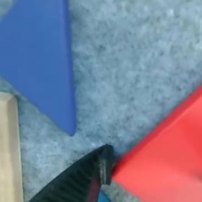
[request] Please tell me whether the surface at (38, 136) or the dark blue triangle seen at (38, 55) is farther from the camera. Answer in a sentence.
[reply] Between the surface at (38, 136) and the dark blue triangle seen at (38, 55), the greater distance from the camera belongs to the surface at (38, 136).
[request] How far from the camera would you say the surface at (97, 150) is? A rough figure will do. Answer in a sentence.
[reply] In camera coordinates, the surface at (97, 150) has a depth of 11cm.
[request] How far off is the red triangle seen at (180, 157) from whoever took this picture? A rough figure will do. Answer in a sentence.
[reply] The estimated depth of the red triangle seen at (180, 157) from the camera is 10cm.
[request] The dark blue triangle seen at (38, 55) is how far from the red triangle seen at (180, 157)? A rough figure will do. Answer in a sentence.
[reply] The straight-line distance between the red triangle seen at (180, 157) and the dark blue triangle seen at (38, 55) is 7cm.
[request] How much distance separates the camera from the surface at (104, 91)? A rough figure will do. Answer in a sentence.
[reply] Seen from the camera, the surface at (104, 91) lies at a depth of 10cm.
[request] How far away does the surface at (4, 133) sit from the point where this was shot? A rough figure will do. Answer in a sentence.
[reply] The distance from the camera to the surface at (4, 133) is 11cm.
